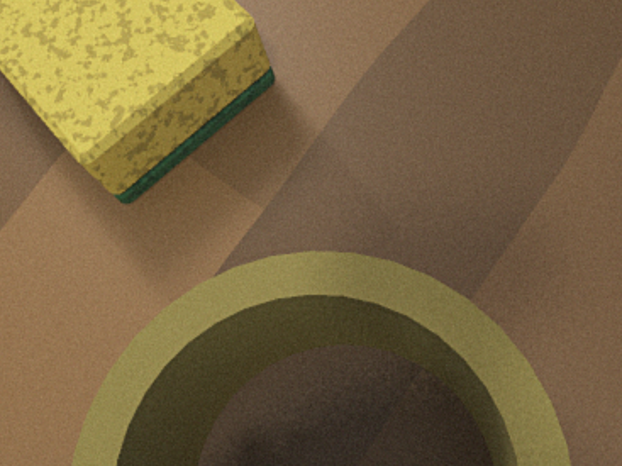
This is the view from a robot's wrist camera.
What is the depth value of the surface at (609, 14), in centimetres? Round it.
20 centimetres
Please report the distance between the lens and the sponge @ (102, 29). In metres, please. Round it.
0.20 metres
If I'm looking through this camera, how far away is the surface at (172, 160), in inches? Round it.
8 inches
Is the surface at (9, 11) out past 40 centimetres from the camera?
No
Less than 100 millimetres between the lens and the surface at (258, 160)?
No
